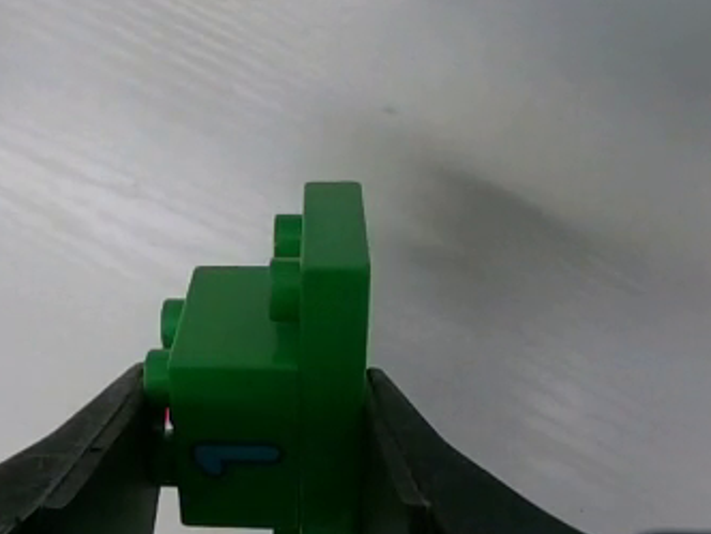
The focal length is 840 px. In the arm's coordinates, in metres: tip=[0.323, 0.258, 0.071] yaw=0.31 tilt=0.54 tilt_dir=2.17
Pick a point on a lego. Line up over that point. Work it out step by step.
Lego: at (255, 374)
Where the gripper would land: (257, 385)
Error right in the image ≈ 0.005 m
Error up in the image ≈ 0.014 m
Image right, in the arm's axes = (cos(yaw), sin(yaw)) = (cos(0.31), sin(0.31)) = (0.952, 0.305)
Image up, in the arm's axes = (-sin(yaw), cos(yaw)) = (-0.305, 0.952)
Move = error right × image right + error up × image up = 0.005 × (0.952, 0.305) + 0.014 × (-0.305, 0.952) = (0.000, 0.015) m
Target = tip + move = (0.323, 0.258) + (0.000, 0.015) = (0.323, 0.273) m
Length of the move = √(0.000² + 0.015²) = 0.015 m
Lined up to begin with (within 0.02 m)? 0.015 < 0.02, so yes
